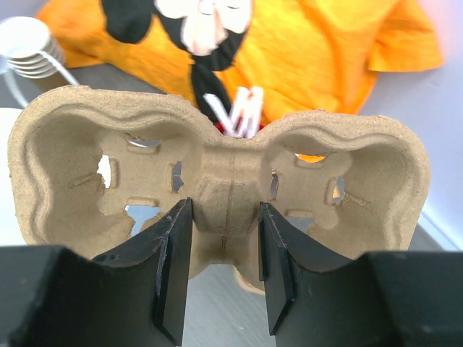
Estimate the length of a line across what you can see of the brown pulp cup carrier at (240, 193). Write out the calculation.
Actual size ≈ 21.0 cm
Opposite edges: (10, 170), (419, 211)
Apparent size = √((419 - 10)² + (211 - 170)²) = 411 px
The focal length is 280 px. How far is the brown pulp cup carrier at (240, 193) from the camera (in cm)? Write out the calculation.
Distance = focal length · actual size / apparent size = 280 · 21.0 / 411 = 14.3 cm
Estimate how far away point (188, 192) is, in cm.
15.6
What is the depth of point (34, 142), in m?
0.135
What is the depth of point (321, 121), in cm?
14.0
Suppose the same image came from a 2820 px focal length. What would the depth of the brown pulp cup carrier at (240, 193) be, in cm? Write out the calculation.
Distance = focal length · actual size / apparent size = 2820 · 21.0 / 411 = 144.1 cm
